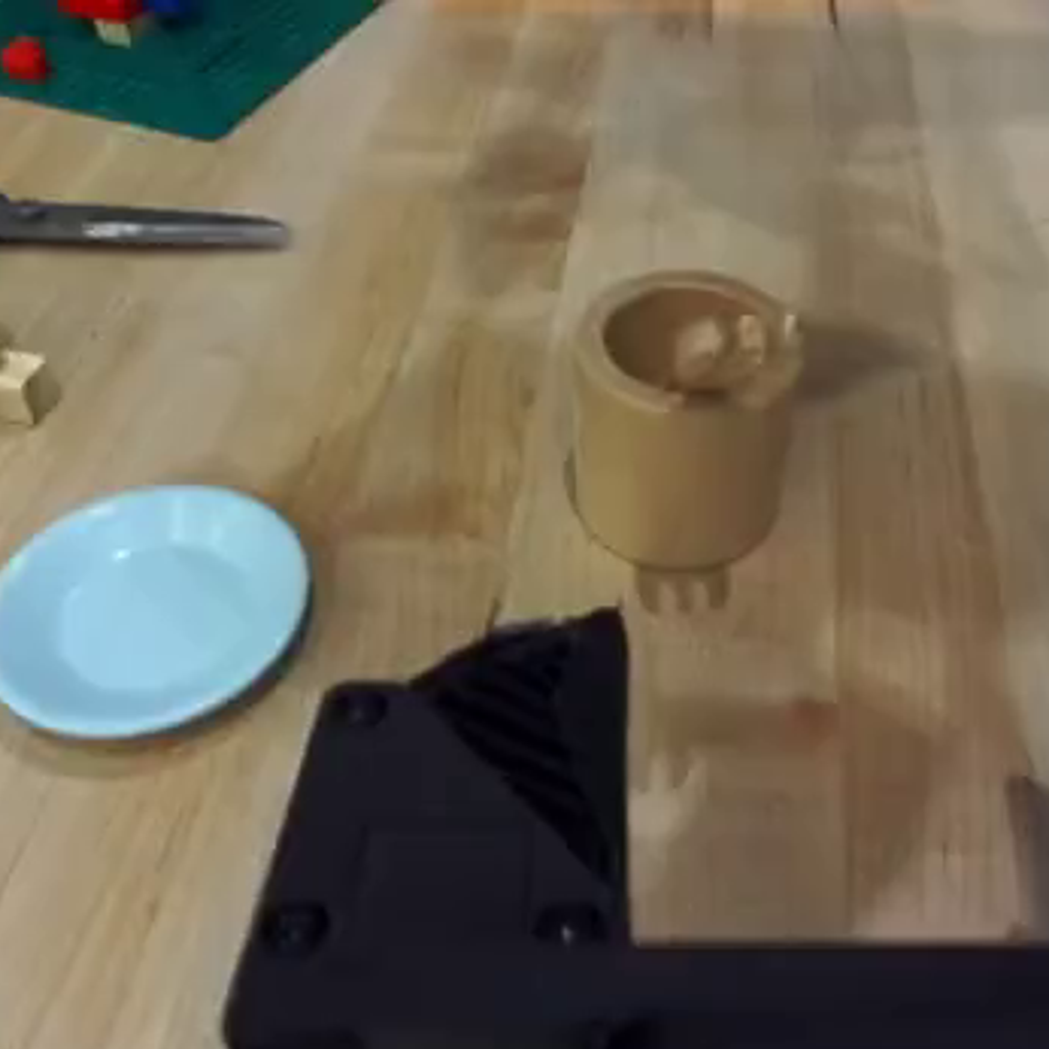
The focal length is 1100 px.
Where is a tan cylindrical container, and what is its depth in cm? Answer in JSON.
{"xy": [683, 347], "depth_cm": 30.1}
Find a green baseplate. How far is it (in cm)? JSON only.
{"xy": [177, 86], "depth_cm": 46.2}
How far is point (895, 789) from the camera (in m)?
0.259
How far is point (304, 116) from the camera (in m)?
0.455
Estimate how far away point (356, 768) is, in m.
0.155
